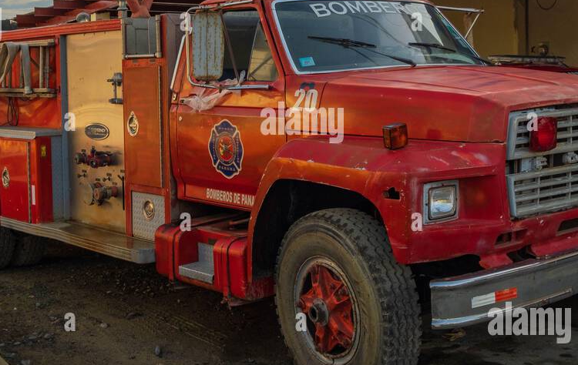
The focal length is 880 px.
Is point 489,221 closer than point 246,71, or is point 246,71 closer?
point 489,221

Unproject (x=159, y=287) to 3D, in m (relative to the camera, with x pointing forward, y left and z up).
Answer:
(7.45, 1.09, -0.89)

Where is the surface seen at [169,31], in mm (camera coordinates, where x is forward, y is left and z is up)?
(5987, 814, 1030)

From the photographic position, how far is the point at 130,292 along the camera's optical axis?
7389 millimetres

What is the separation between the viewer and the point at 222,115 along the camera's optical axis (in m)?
5.56

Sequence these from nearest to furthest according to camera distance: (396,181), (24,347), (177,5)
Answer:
(396,181) → (24,347) → (177,5)

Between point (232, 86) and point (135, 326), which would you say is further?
point (135, 326)

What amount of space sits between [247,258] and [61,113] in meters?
2.88

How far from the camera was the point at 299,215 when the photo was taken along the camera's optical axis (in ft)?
16.9

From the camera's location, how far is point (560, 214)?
15.0ft

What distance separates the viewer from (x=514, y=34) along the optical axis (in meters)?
15.0

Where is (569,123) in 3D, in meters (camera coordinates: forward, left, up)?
(4.58, -1.47, 0.31)

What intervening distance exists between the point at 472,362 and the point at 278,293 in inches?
52.3

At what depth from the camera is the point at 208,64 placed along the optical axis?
207 inches

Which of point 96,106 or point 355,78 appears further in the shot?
point 96,106

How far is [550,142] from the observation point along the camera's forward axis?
440 centimetres

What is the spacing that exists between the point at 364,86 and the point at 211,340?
7.21ft

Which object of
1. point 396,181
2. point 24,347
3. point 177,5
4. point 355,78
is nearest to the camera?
point 396,181

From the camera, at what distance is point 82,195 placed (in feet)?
23.5

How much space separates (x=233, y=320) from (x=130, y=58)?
2.03m

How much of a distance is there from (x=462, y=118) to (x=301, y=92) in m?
1.07

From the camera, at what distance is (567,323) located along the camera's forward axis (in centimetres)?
580

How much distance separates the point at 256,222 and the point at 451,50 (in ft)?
5.92
